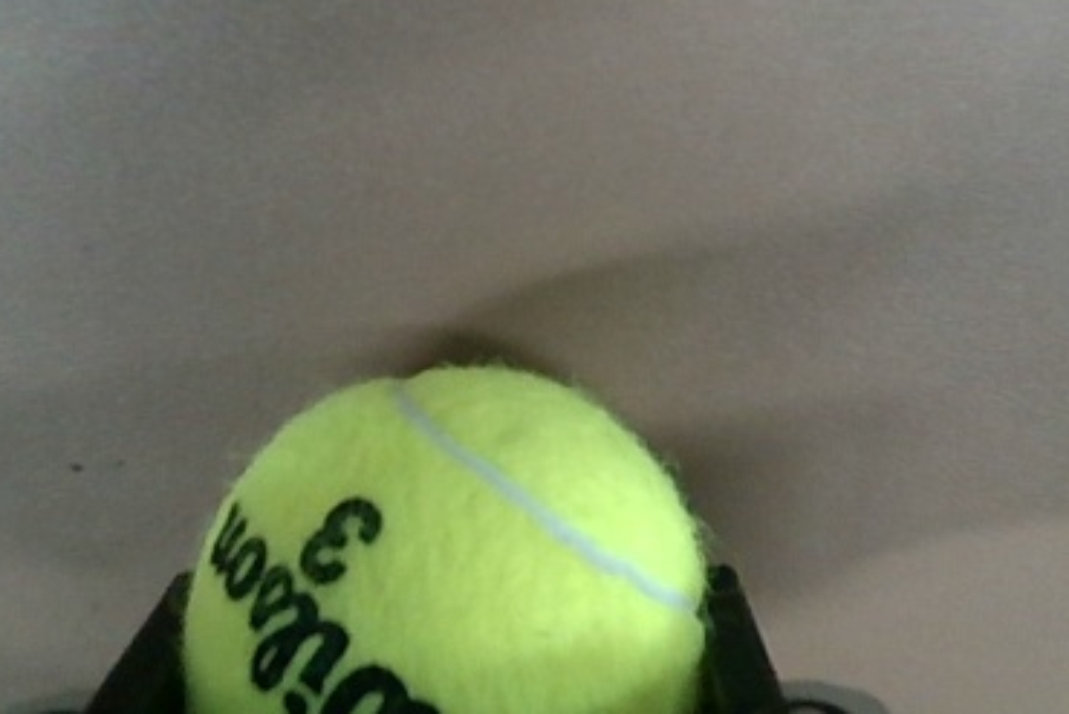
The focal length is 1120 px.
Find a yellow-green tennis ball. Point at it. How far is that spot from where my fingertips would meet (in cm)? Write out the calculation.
Where the fingertips would meet: at (456, 617), depth ~ 16.4 cm
Yellow-green tennis ball: at (443, 625), depth ~ 11.6 cm
Ahead = object depth - fingertip depth = 11.6 - 16.4 = -4.8 cm
Right of the fingertips ~ 0.2 cm
Down from the fingertips ~ -1.7 cm
Total distance = sqrt(ahead**2 + right**2 + down**2) = sqrt((-4.8)**2 + 0.2**2 + (-1.7)**2) = 5.1 cm
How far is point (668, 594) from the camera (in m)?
0.127
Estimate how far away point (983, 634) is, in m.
0.176
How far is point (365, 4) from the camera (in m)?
0.142
